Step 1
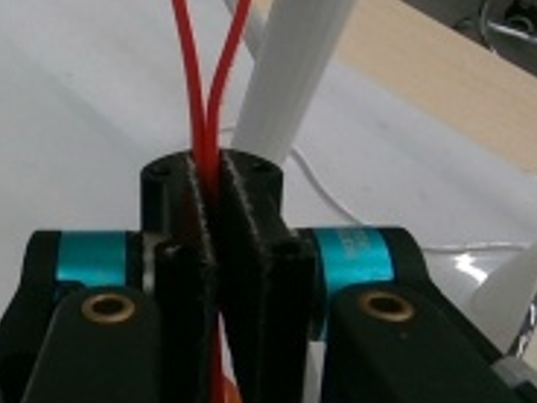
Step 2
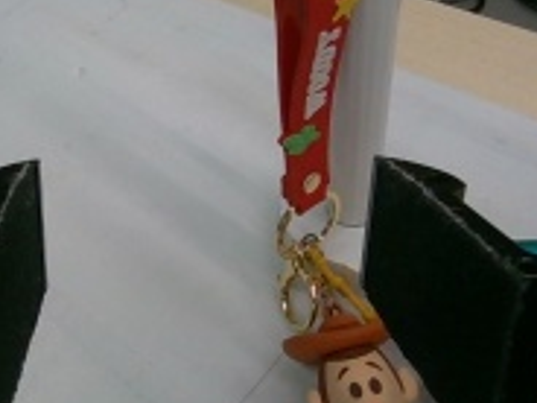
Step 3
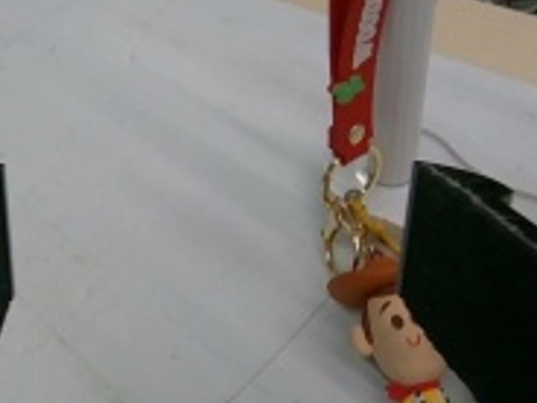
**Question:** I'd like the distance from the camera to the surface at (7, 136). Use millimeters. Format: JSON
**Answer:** {"value_mm": 341}

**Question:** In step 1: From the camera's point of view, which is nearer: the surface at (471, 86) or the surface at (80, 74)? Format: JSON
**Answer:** {"value": "surface at (80, 74)"}

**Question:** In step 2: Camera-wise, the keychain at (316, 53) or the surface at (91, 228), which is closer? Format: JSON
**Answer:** {"value": "keychain at (316, 53)"}

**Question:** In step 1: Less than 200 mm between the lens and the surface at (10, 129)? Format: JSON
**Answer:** {"value": false}

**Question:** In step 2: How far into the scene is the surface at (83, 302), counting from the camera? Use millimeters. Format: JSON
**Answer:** {"value_mm": 256}

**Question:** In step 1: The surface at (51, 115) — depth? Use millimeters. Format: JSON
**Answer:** {"value_mm": 254}

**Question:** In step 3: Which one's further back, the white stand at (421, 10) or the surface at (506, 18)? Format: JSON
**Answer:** {"value": "surface at (506, 18)"}

